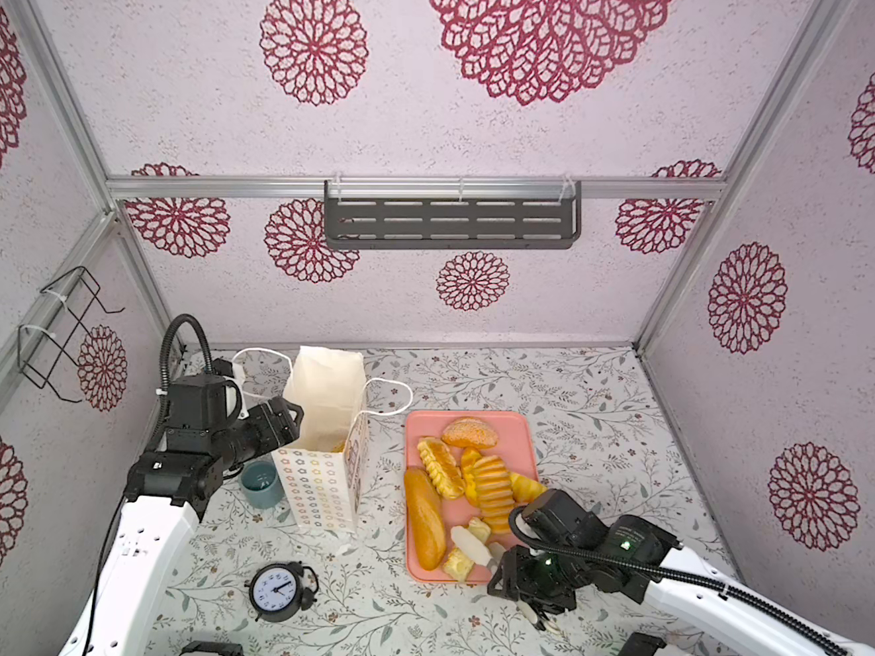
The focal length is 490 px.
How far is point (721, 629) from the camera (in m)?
0.48
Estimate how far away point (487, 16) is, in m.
0.76
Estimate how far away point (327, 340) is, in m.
1.26
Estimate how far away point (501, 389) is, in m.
1.16
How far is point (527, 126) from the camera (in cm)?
88.0
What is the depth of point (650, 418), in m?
1.11
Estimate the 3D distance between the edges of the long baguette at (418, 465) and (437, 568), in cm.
19.3
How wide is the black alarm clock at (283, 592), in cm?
11.0
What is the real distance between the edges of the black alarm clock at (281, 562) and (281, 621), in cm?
9.2
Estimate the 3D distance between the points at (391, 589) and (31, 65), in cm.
102.4
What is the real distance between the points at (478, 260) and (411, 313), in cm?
21.1
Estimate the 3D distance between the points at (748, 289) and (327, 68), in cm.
86.0
